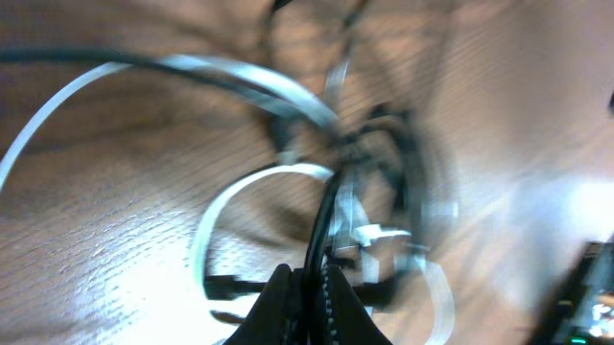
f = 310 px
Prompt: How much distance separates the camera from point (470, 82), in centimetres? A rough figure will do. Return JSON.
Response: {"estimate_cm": 28}

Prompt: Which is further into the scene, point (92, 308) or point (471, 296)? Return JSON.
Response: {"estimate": "point (471, 296)"}

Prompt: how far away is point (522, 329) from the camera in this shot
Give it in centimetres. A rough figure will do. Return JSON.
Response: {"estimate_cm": 38}

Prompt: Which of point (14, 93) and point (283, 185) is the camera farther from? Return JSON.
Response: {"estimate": "point (283, 185)"}

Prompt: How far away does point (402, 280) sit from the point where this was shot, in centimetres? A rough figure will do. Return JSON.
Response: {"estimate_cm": 24}

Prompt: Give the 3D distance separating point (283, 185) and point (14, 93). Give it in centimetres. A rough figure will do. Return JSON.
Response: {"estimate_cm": 12}

